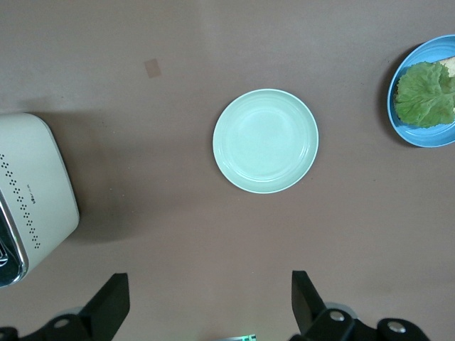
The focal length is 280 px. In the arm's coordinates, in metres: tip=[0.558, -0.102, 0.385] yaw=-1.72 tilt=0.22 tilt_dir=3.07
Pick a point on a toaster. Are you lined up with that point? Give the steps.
Toaster: at (38, 207)
Spot straight below the gripper: (220, 147)
Error right in the picture ~ -0.292 m
Error up in the picture ~ -0.070 m
Picture right, in the arm's axes = (cos(yaw), sin(yaw)) = (cos(-1.72), sin(-1.72)) = (-0.149, -0.989)
Picture up, in the arm's axes = (-sin(yaw), cos(yaw)) = (0.989, -0.149)
Move = error right * picture right + error up * picture up = -0.292 * (-0.149, -0.989) + (-0.070) * (0.989, -0.149) = (-0.026, 0.299) m
Goal = tip + move = (0.558, -0.102) + (-0.026, 0.299) = (0.532, 0.197) m
Length of the move = sqrt((-0.026)**2 + 0.299**2) = 0.300 m
Lined up (within 0.02 m)? 0.300 >= 0.02, so no
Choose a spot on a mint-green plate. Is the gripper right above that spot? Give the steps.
Mint-green plate: at (266, 138)
Spot straight below the gripper: (220, 147)
Error right in the picture ~ 0.087 m
Error up in the picture ~ 0.014 m
Picture right, in the arm's axes = (cos(yaw), sin(yaw)) = (cos(-1.72), sin(-1.72)) = (-0.149, -0.989)
Picture up, in the arm's axes = (-sin(yaw), cos(yaw)) = (0.989, -0.149)
Move = error right * picture right + error up * picture up = 0.087 * (-0.149, -0.989) + 0.014 * (0.989, -0.149) = (0.001, -0.088) m
Goal = tip + move = (0.558, -0.102) + (0.001, -0.088) = (0.559, -0.190) m
Length of the move = sqrt(0.001**2 + (-0.088)**2) = 0.088 m
Lined up (within 0.02 m)? 0.088 >= 0.02, so no
